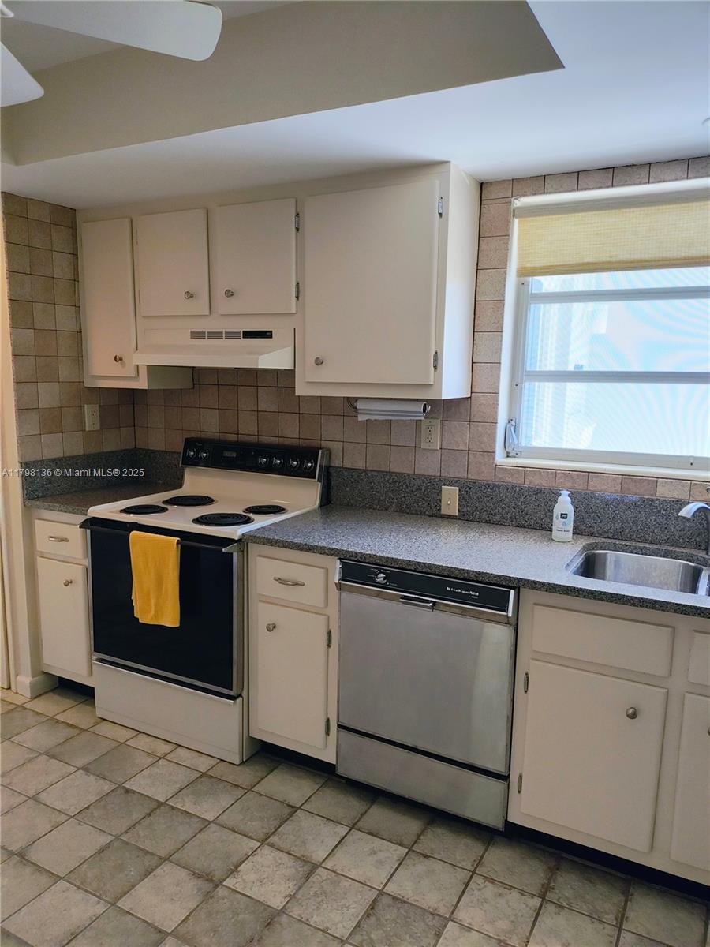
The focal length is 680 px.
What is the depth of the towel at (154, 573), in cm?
255.4
